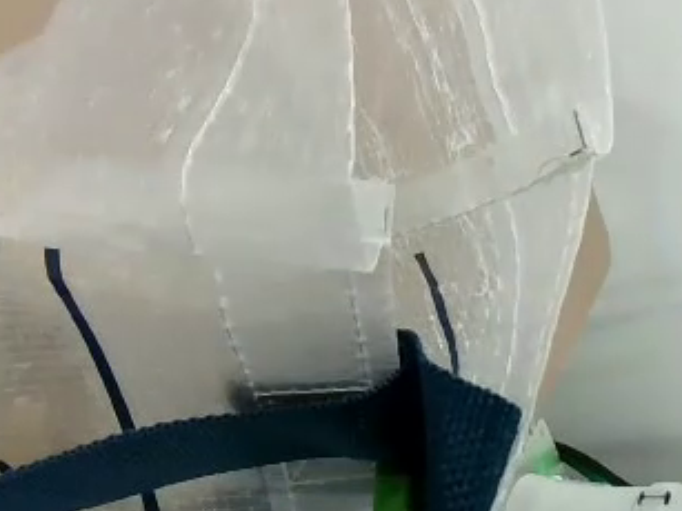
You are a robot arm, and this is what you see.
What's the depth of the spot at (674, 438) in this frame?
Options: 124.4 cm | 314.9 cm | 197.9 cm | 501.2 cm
124.4 cm

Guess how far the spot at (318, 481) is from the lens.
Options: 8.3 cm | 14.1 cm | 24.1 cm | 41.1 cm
14.1 cm

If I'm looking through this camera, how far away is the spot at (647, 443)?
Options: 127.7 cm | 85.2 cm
127.7 cm

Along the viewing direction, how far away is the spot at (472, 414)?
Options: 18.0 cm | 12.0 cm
12.0 cm

